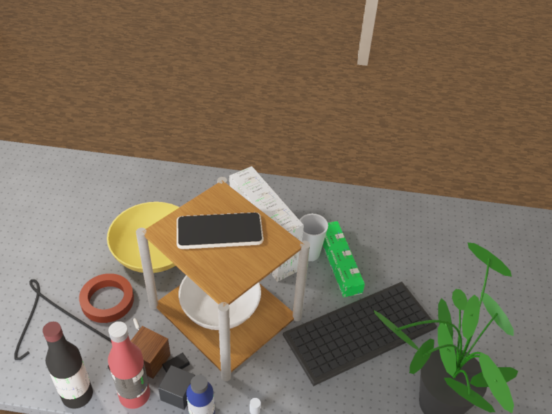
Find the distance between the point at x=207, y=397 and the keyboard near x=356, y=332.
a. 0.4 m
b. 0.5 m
a
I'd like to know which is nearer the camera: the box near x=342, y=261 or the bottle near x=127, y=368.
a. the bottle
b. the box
a
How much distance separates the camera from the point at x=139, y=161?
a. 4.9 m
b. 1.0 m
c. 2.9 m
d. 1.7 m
d
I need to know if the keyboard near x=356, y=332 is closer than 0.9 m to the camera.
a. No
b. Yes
a
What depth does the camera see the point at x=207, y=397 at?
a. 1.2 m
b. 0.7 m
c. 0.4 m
a
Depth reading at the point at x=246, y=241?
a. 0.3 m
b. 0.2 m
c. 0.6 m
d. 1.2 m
d
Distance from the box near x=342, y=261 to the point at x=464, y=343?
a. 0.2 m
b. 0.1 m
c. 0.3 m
c
